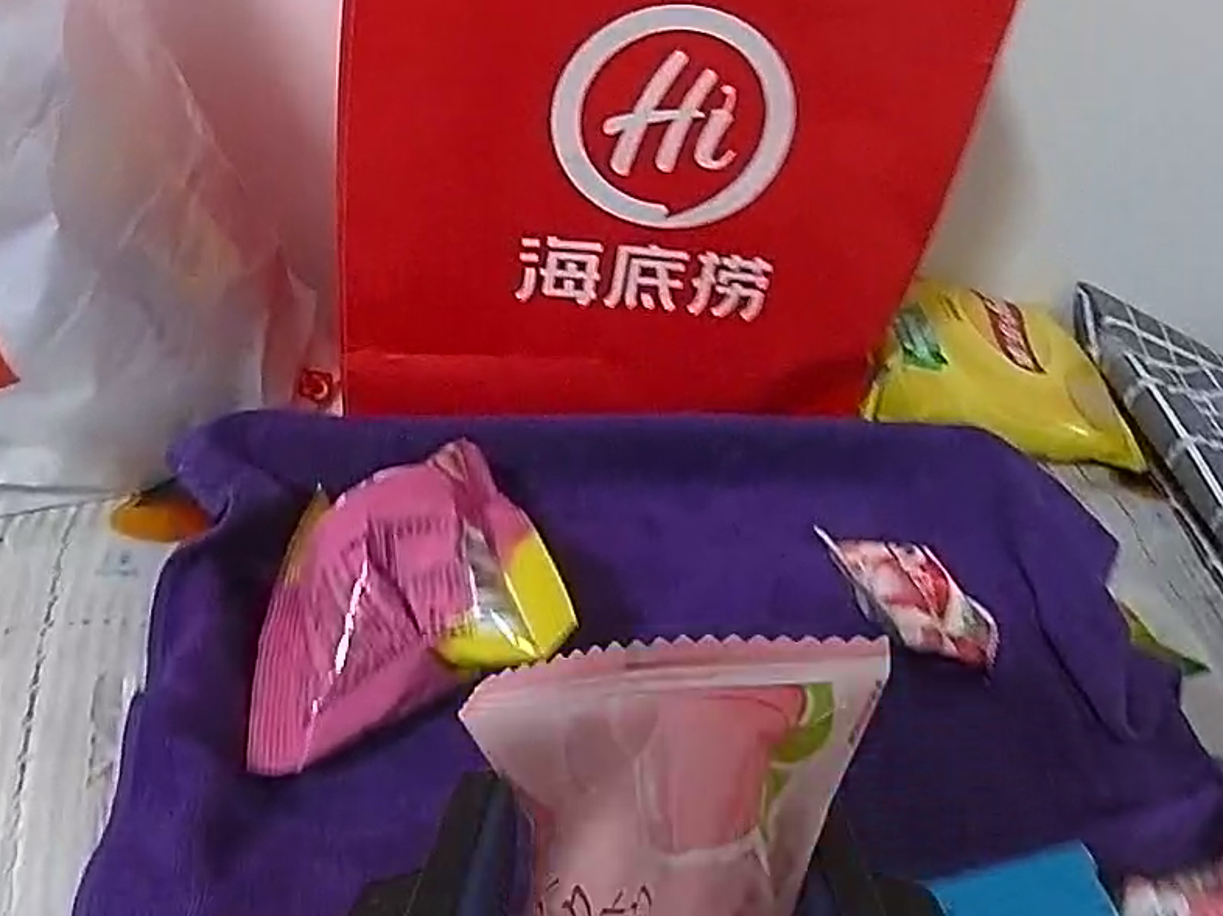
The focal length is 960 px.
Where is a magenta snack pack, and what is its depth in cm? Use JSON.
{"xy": [364, 630], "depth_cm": 26.0}
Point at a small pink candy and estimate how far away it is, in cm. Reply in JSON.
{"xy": [909, 597], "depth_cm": 34.3}
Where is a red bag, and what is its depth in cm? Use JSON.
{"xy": [674, 100], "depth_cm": 29.7}
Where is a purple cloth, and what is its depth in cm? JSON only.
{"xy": [660, 565], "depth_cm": 36.2}
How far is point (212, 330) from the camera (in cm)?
31.9
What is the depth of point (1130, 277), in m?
0.543
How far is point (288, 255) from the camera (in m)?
0.401
